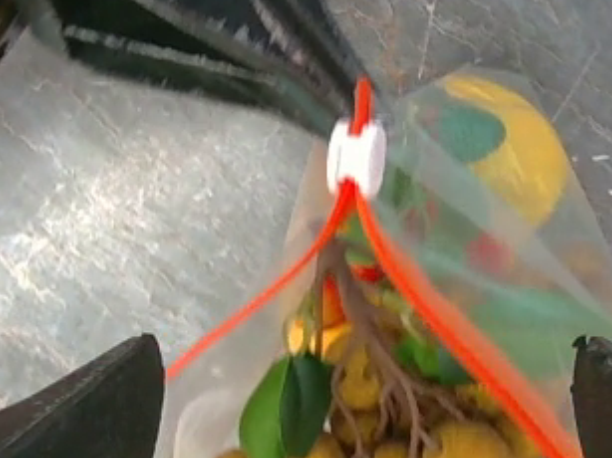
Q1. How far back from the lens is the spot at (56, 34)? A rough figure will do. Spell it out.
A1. eighteen centimetres

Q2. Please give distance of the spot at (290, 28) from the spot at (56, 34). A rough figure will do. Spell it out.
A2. five centimetres

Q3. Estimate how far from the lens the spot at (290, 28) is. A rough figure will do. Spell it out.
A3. seventeen centimetres

